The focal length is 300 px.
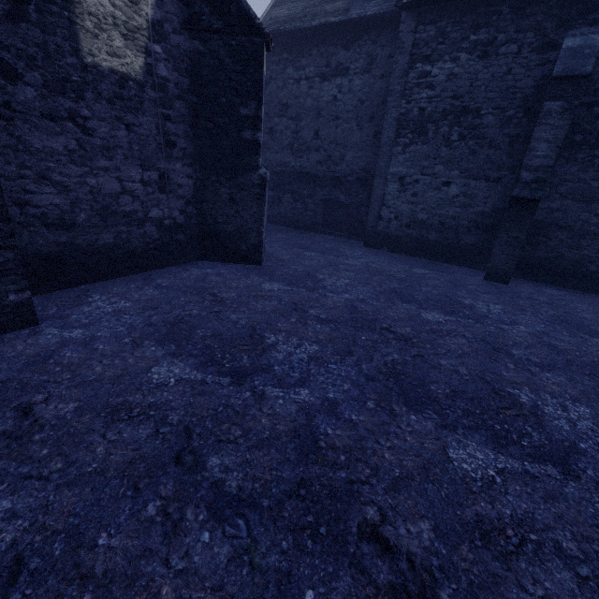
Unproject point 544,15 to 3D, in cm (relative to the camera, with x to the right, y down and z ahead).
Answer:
(585, -679, 716)

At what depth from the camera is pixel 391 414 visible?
3.24 meters

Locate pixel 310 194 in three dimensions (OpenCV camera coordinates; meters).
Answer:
(0.46, -4.45, 12.67)

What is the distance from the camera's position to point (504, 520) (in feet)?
7.51

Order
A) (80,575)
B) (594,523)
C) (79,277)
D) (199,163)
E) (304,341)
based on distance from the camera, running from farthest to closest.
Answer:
1. (199,163)
2. (79,277)
3. (304,341)
4. (594,523)
5. (80,575)

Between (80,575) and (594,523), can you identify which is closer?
(80,575)

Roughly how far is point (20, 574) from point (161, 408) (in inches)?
55.0

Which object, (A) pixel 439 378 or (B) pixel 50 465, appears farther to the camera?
(A) pixel 439 378

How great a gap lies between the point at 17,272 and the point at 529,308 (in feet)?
30.2

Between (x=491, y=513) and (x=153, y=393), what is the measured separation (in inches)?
129

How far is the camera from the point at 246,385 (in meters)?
3.48

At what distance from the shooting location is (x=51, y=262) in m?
5.22

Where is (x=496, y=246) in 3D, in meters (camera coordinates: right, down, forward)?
(5.27, -1.42, 8.02)

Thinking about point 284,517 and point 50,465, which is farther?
point 50,465

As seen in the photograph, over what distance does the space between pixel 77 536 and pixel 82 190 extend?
17.6 feet

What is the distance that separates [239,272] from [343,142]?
7.36 metres

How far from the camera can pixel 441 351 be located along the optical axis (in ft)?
15.0

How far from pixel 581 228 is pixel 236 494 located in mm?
10186

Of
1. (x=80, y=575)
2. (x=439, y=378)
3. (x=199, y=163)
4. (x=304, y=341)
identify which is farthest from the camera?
(x=199, y=163)

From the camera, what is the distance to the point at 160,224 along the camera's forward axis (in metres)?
6.69

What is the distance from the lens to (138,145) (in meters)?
5.86

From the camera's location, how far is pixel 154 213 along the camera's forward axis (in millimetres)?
6512

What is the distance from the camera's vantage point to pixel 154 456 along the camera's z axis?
2.54m
